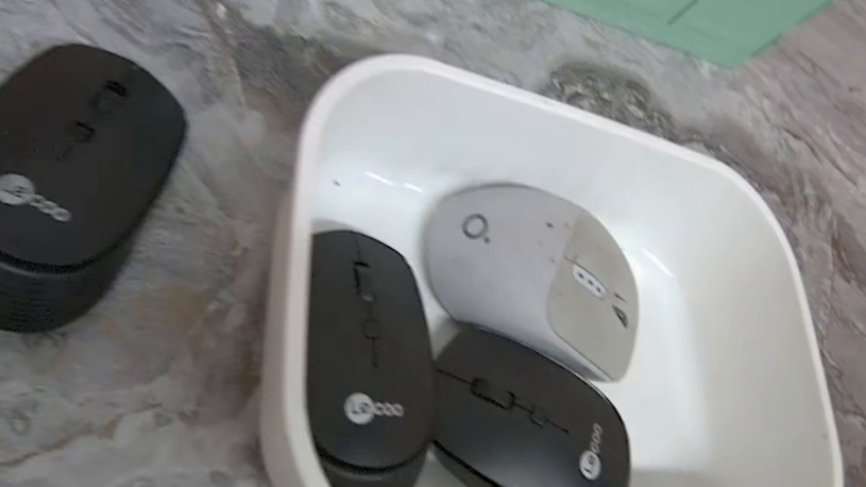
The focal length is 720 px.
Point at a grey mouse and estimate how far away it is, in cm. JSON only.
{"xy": [539, 278], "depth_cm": 28.9}
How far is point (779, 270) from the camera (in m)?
0.327
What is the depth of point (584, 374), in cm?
30.4
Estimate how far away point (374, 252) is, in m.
0.271
